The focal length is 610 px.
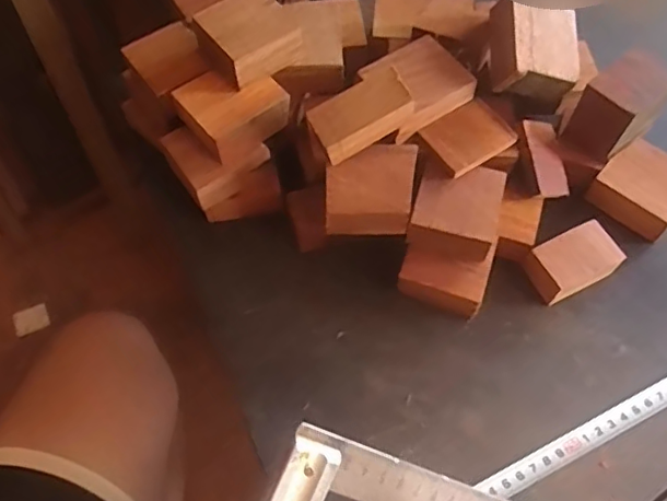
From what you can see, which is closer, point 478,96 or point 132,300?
point 478,96

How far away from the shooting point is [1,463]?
554 mm

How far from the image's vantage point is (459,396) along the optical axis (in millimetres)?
399

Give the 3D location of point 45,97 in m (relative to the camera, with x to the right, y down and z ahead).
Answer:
(-0.609, -0.322, 1.296)

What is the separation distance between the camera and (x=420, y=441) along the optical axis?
0.387 meters

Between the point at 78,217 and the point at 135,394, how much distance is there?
0.944 metres

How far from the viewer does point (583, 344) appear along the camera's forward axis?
41.8cm

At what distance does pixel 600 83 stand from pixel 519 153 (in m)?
0.071

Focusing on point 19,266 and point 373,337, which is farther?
point 19,266

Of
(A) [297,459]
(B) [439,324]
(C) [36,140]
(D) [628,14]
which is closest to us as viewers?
(A) [297,459]

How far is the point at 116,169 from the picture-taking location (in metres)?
1.416

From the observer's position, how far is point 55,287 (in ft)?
4.700

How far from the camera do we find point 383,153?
411mm

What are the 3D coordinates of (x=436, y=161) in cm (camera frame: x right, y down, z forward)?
(7.1, -6.1, 42.1)

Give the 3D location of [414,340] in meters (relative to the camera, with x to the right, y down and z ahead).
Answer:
(0.056, 0.062, 0.420)

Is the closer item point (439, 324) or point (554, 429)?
point (554, 429)

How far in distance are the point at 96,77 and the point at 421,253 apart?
3.515 feet

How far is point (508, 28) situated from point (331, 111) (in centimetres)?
14.3

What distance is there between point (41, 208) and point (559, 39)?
1332 millimetres

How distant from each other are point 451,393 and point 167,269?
3.620 ft

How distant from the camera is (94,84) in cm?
129.1

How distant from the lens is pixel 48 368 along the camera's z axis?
0.626m

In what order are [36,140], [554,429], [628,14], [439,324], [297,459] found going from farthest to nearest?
[36,140]
[628,14]
[439,324]
[554,429]
[297,459]
